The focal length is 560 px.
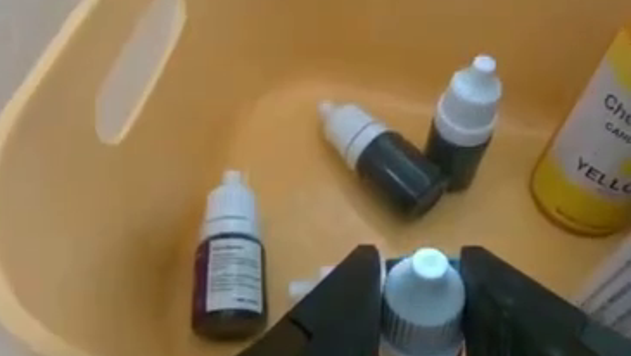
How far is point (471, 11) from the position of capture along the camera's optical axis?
173 millimetres

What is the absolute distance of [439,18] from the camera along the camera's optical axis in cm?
17.7

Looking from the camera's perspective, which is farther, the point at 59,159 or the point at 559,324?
the point at 59,159

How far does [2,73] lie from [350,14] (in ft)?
0.405

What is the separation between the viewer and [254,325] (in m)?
0.143

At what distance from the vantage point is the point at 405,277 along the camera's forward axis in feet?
0.305

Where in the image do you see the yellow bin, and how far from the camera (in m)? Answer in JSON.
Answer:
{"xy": [78, 173], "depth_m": 0.112}

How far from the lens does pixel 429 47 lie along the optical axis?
0.184 metres

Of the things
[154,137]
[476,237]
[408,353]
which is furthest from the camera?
[476,237]

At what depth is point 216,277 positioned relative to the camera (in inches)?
5.72

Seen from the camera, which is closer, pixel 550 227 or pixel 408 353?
pixel 408 353

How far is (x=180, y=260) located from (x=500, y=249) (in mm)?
93

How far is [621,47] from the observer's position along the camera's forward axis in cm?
13.0

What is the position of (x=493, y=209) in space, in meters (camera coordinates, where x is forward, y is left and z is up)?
(0.170, -0.056, -0.010)

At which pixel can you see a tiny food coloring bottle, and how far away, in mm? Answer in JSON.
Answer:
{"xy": [420, 317], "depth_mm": 91}

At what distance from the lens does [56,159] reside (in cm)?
10.5

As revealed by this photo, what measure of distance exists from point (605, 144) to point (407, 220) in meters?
0.060

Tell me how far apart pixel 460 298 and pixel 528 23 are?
4.38 inches

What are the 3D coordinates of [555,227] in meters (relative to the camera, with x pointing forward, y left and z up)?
(0.168, -0.075, -0.015)
